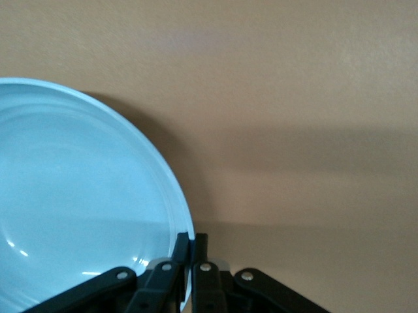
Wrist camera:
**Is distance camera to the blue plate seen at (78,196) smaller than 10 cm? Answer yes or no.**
No

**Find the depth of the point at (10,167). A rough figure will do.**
About 17 cm

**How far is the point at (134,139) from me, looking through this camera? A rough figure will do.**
About 15 cm

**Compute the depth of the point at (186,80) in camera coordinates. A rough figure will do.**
About 15 cm

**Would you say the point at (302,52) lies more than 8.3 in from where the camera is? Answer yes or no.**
No

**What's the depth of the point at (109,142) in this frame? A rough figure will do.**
About 16 cm

